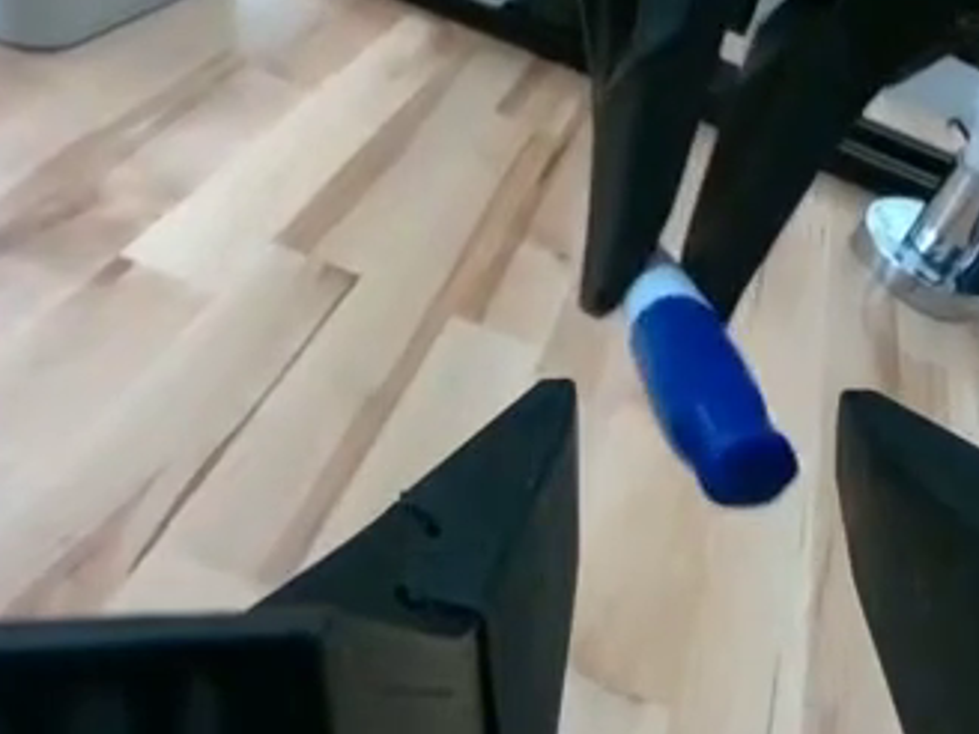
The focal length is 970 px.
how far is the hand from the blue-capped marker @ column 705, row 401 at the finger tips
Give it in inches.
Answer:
0.5 inches.
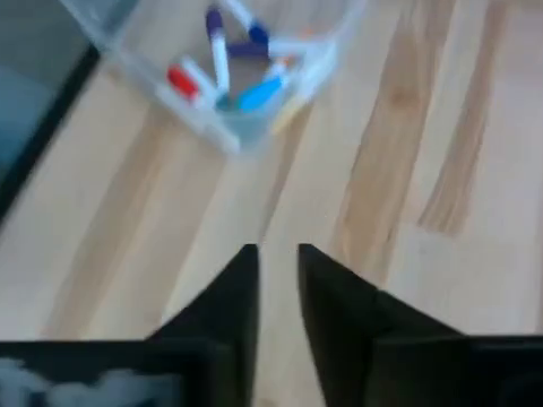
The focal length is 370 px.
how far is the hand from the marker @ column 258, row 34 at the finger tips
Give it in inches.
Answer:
9.8 inches.
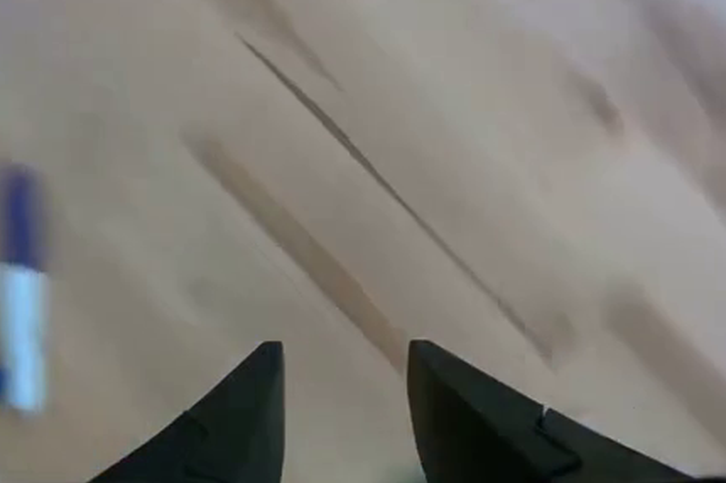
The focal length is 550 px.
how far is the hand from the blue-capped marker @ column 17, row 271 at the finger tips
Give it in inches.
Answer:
5.8 inches.
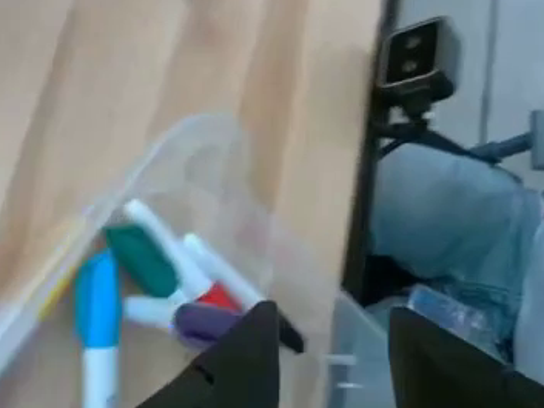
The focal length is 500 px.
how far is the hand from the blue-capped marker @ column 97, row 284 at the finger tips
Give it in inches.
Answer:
4.5 inches.
